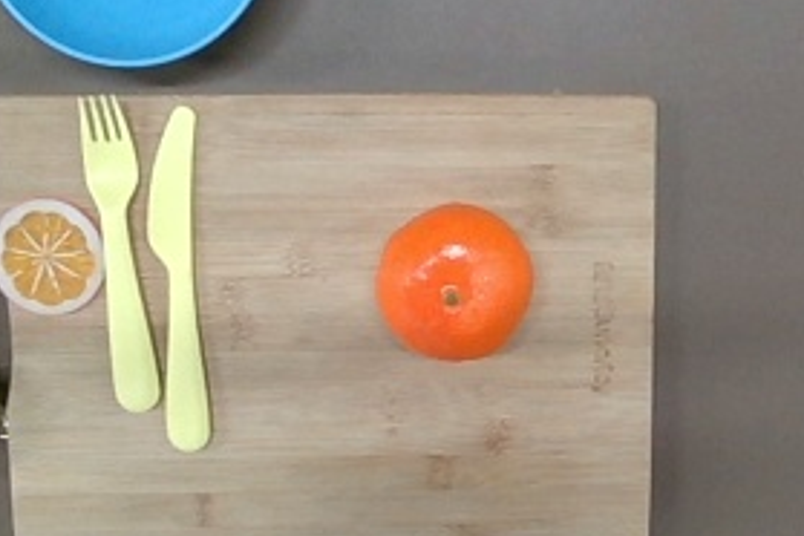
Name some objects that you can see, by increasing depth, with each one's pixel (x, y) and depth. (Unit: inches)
orange tomato: [453, 283]; 20.1 in
yellow fork: [108, 151]; 21.5 in
yellow knife: [174, 165]; 21.6 in

